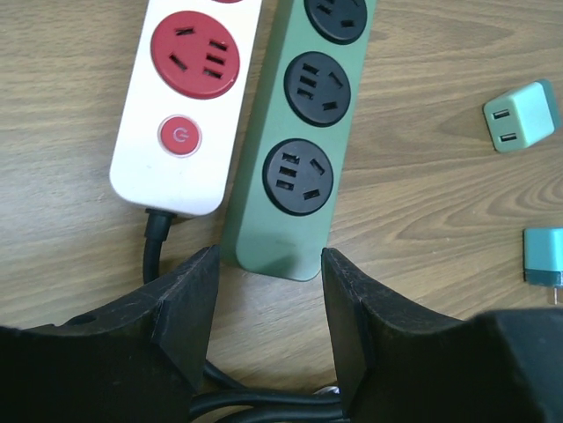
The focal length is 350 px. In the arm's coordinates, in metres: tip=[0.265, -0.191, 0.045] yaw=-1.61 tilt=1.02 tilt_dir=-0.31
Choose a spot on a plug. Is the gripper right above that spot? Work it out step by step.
Plug: at (522, 116)
Going straight down, the gripper lands at: (264, 253)
Gap right in the image ≈ 0.193 m
Gap up in the image ≈ 0.093 m
Image right, in the arm's axes = (cos(yaw), sin(yaw)) = (cos(-1.61), sin(-1.61)) = (-0.039, -0.999)
Image up, in the arm's axes = (-sin(yaw), cos(yaw)) = (0.999, -0.039)
Move = gap right × image right + gap up × image up = 0.193 × (-0.039, -0.999) + 0.093 × (0.999, -0.039) = (0.085, -0.196) m
New position = tip + move = (0.265, -0.191) + (0.085, -0.196) = (0.350, -0.387) m
Distance to move = √(0.085² + (-0.196)²) = 0.214 m
Lined up (within 0.02 m)? 0.214 ≥ 0.02, so no
